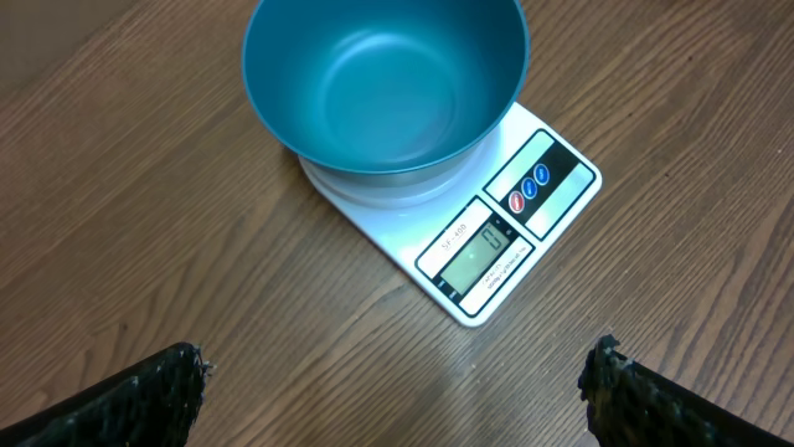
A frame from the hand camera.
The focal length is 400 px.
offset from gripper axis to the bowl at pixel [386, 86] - Left 1 centimeter, then up 3 centimeters.
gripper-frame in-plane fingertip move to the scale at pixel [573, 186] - It's 13 centimeters to the right and 3 centimeters down.
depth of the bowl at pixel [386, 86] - 30 centimeters.
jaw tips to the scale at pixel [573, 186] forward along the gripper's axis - 20 centimeters.
